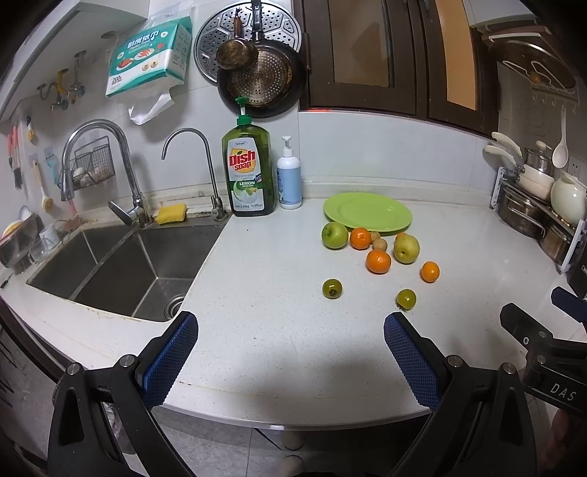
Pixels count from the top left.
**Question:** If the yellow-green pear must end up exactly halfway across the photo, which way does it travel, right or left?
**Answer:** Left.

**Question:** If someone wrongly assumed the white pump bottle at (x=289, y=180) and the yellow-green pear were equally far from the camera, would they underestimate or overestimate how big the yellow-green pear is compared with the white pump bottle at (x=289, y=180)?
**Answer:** Overestimate.

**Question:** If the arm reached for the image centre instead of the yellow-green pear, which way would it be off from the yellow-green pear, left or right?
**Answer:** Left.

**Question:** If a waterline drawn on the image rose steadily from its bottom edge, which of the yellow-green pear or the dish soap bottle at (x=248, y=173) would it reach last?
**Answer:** The dish soap bottle.

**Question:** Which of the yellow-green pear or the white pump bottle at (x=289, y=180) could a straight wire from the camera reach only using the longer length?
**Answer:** The white pump bottle.

